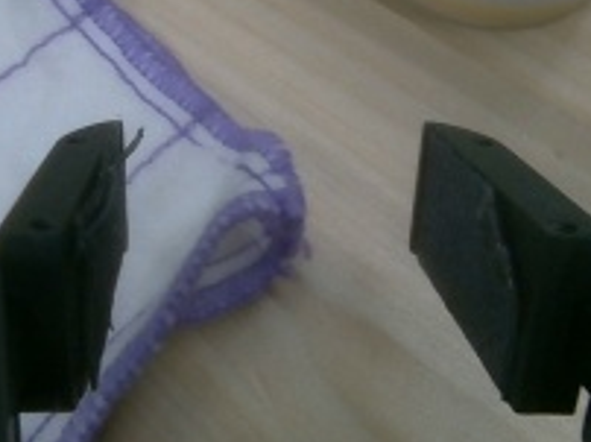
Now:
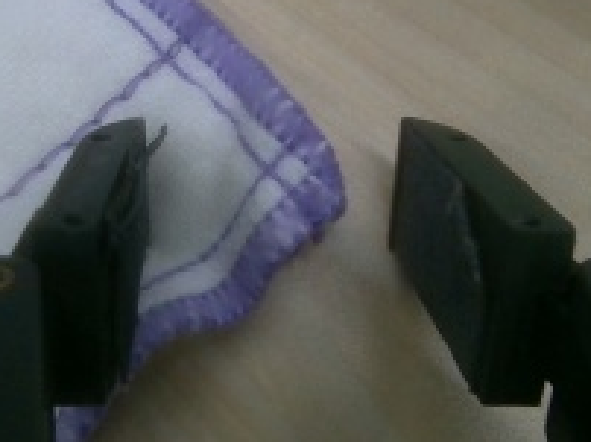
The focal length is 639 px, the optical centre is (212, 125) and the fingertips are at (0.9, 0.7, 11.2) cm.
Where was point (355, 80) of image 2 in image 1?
[326, 152]
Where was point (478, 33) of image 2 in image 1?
[419, 114]
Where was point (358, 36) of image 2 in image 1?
[328, 117]
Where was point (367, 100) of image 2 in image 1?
[335, 168]
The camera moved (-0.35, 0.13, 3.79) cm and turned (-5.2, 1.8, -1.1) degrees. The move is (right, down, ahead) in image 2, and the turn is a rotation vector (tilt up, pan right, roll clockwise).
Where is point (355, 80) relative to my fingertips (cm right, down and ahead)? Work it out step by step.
Same point in image 1: (326, 152)
Lens distortion: small
With the camera's turn undone = (326, 152) rotated by (5.2, -1.8, 1.1) degrees = (305, 96)
Parallax in x = 305 - 355 = -50 px
Pixels from centre = 305 - 212 = 93 px
Depth = (focal length * move right - pixels from centre * move ahead) / parallax = (639 * (-0.35) - 93 * 3.79) / (-50) = (-223.65 - 352.47) / (-50) = -576.12 / (-50) = 11.5 cm
Right of the camera = (x - centre x) * depth / focal length = (355 - 212) * 11.5 / 639 = 2.6 cm
Down from the camera = (y - centre y) * depth / focal length = (80 - 125) * 11.5 / 639 = -0.8 cm
From the fingertips = (right, down, depth) - fingertips = (2.6, -0.8, 11.5) - (0.9, 0.7, 11.2) = (1.7, -1.5, 0.3) cm
Between the fingers? maybe
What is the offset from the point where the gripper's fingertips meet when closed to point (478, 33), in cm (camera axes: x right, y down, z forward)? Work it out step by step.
Same point in image 1: (419, 114)
Lens distortion: small
With the camera's turn undone = (419, 114) rotated by (5.2, -1.8, 1.1) degrees = (399, 60)
Parallax in x = 399 - 478 = -79 px
Pixels from centre = 399 - 212 = 187 px
Depth = (focal length * move right - pixels from centre * move ahead) / parallax = (639 * (-0.35) - 187 * 3.79) / (-79) = (-223.65 - 708.73) / (-79) = -932.38 / (-79) = 11.8 cm
Right of the camera = (x - centre x) * depth / focal length = (478 - 212) * 11.8 / 639 = 4.9 cm
Down from the camera = (y - centre y) * depth / focal length = (33 - 125) * 11.8 / 639 = -1.7 cm
From the fingertips = (right, down, depth) - fingertips = (4.9, -1.7, 11.8) - (0.9, 0.7, 11.2) = (4.0, -2.4, 0.6) cm
Between the fingers? no
